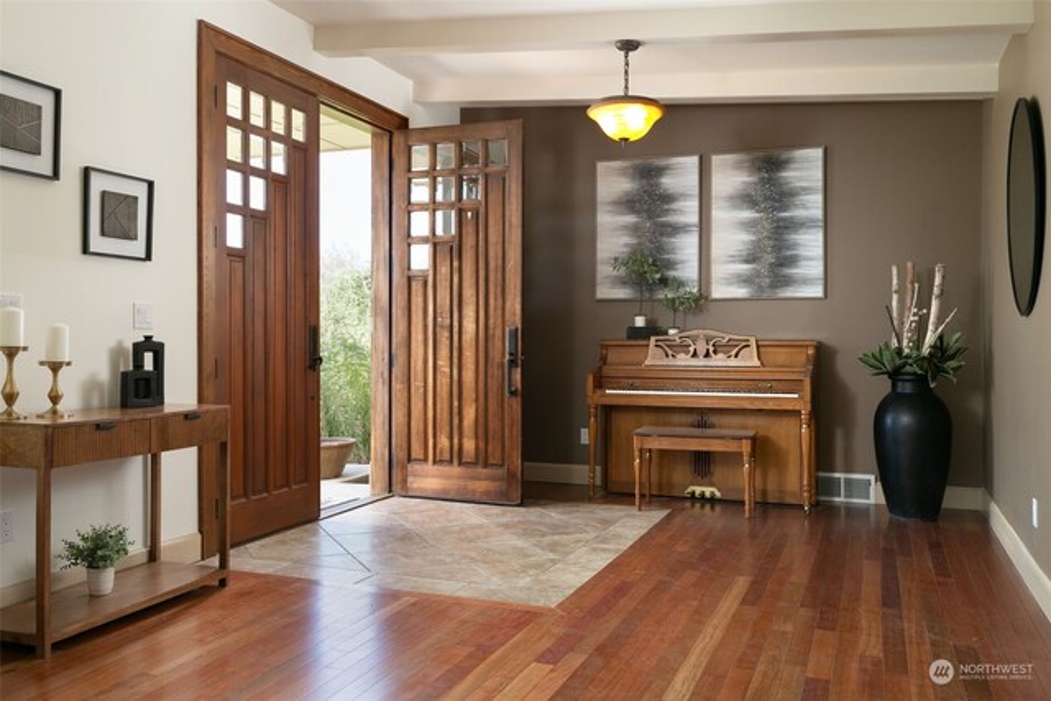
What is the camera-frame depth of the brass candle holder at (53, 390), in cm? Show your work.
Opposite edges: (54, 361), (53, 419)
True size across the line of sight ≈ 20.9 cm
Size in the image = √((54 − 53)² + (419 − 361)²) = 58 px
Focal length ≈ 920 px
Distance = focal length × true size ÷ size in the image = 920 × 20.9 ÷ 58 = 331.5 cm
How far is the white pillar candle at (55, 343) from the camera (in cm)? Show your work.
Opposite edges: (56, 323), (56, 362)
True size across the line of sight ≈ 13.9 cm
Size in the image = 362 − 323 = 39 px
Distance = focal length × true size ÷ size in the image = 920 × 13.9 ÷ 39 = 327.9 cm
